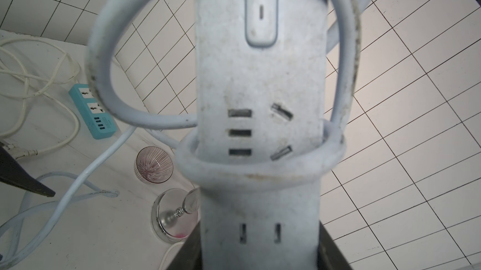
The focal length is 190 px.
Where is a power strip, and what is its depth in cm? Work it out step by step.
Pixel: (98, 121)
Edges: (78, 83), (108, 137)
Apparent size = sqrt((108 - 78)^2 + (137 - 83)^2) = 62 px
Actual size: about 16.5 cm
Depth = focal length * actual size / apparent size = 190 * 16.5 / 62 = 50.6 cm
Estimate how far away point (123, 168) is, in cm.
53.0
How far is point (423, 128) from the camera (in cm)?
46.5
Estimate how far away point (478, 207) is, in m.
0.441
